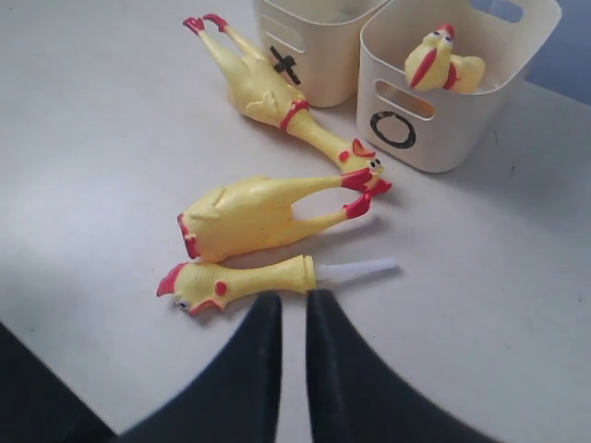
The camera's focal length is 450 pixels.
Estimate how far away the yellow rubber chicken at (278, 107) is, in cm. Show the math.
Actual span ≈ 36.1 cm
Endpoints: (183, 22), (375, 194)
Span in the image = √((375 − 183)² + (194 − 22)²) = 258 px
Depth = focal length × actual span ÷ span in the image = 450 × 36.1 ÷ 258 = 63.0 cm
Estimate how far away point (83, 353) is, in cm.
46.6
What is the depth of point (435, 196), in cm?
57.6
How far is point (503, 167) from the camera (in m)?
0.603
